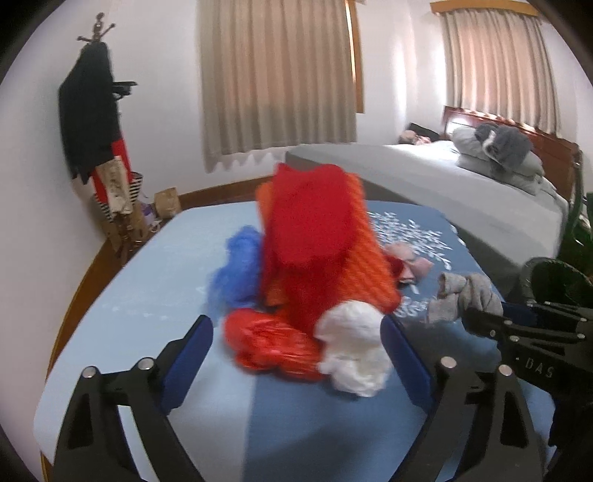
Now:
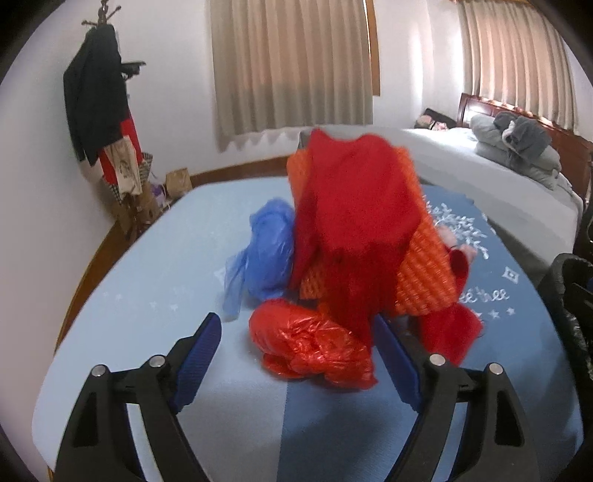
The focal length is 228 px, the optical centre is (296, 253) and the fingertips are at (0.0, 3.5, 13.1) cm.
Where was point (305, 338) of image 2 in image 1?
[263, 336]
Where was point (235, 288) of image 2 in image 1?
[215, 300]
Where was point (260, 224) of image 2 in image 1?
[234, 247]
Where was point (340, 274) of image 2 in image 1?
[294, 284]
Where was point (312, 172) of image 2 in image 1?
[274, 201]
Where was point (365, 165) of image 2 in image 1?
[317, 192]
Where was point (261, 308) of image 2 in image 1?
[233, 314]
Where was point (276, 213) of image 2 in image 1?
[245, 238]
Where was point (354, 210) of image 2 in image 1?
[304, 231]
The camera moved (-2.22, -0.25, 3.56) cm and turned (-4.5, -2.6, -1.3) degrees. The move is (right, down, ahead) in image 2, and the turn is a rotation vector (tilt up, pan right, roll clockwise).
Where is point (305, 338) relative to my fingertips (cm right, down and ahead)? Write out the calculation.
In image 1: (263, 336)
Lens distortion: too large to triangulate
Depth by eye ~ 12.1 cm
Right of the camera ~ 0.5 cm
Down from the camera ~ 4.8 cm
Offset = (right, down, depth) - fingertips = (0.5, 4.8, 12.1) - (0.0, 3.5, 13.1) = (0.5, 1.3, -1.0) cm
Between the fingers? maybe
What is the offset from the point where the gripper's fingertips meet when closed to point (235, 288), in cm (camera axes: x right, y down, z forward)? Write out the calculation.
In image 1: (215, 300)
Lens distortion: too large to triangulate
Depth by eye ~ 17.7 cm
Right of the camera ~ -4.9 cm
Down from the camera ~ 2.9 cm
Offset = (right, down, depth) - fingertips = (-4.9, 2.9, 17.7) - (0.0, 3.5, 13.1) = (-4.9, -0.6, 4.6) cm
Between the fingers? no
